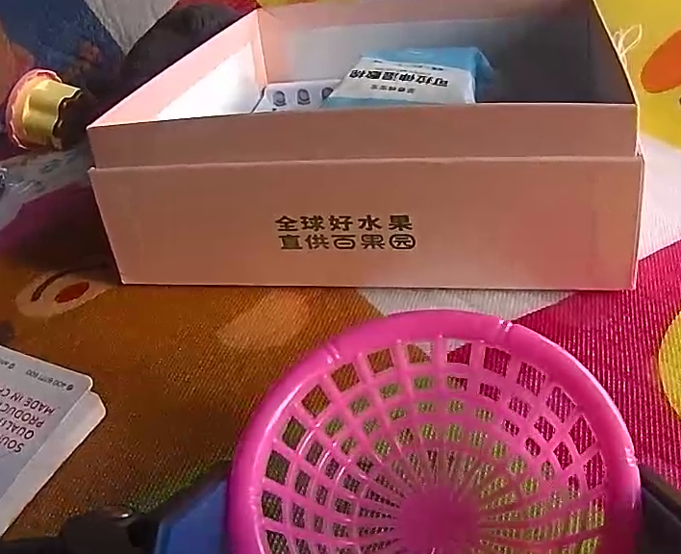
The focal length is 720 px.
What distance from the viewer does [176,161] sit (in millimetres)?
251

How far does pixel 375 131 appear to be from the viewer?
22.7 cm

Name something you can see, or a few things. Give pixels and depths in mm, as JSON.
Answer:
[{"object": "pink plastic basket", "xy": [428, 502], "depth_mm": 129}, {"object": "open pink cardboard box", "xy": [361, 223], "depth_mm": 246}]

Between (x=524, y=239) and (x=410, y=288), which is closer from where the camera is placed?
(x=524, y=239)

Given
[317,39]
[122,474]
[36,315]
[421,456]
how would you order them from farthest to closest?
[317,39]
[36,315]
[122,474]
[421,456]

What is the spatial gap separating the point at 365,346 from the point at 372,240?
0.378ft

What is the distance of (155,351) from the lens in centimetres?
24.9

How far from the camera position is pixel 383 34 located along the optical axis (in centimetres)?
39.8

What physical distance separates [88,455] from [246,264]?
0.094 metres

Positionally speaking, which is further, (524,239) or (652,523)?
(524,239)

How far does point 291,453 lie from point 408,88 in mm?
224

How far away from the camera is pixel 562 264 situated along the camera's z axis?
23.6cm

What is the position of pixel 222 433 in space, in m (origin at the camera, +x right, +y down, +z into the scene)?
(-0.036, 0.047, 0.211)

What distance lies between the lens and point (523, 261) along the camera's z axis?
23.9cm

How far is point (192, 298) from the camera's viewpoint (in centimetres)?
27.5

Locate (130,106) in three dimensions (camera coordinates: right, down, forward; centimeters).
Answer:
(-8.7, -7.0, 28.0)

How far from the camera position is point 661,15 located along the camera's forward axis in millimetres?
410

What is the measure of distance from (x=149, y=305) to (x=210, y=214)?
0.151ft
